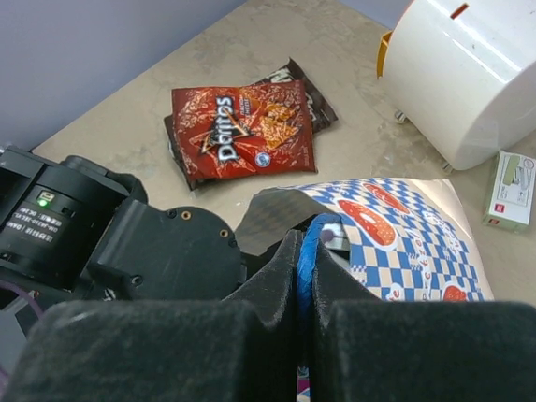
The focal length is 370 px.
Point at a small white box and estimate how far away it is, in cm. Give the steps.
Position in the image: (513, 188)
Opposite edges: (505, 228), (516, 153)
Size in the image = √((516 - 505)² + (228 - 153)²) = 76 px
Physical size ≈ 11.8 cm
Distance from the camera = focal length · physical size / size in the image = 370 · 11.8 / 76 = 57.4 cm
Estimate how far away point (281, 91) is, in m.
0.651
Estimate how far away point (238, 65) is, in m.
0.768
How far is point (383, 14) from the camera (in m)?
0.760
